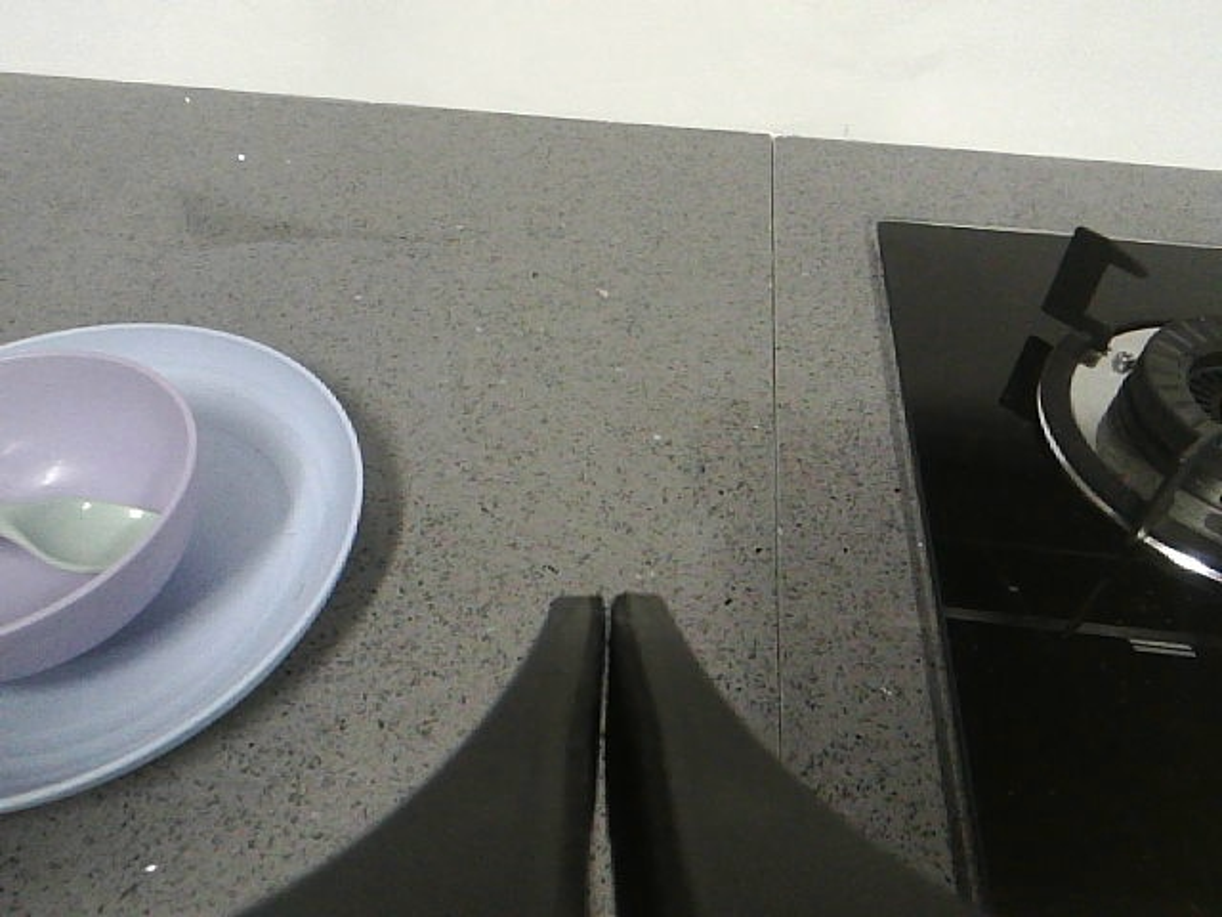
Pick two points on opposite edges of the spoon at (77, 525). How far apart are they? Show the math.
Real size ≈ 2.7 cm
Edges: (72, 572), (81, 499)
Size in pixels = √((81 - 72)² + (572 - 499)²) = 74 px
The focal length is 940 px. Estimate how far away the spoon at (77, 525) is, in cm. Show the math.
Distance from the camera = focal length × real size / size in pixels = 940 × 2.7 / 74 = 34.3 cm
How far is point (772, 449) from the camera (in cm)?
43.0
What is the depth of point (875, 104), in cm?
63.5
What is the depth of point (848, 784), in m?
0.318
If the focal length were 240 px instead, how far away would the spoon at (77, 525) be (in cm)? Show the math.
Distance from the camera = focal length × real size / size in pixels = 240 × 2.7 / 74 = 8.8 cm
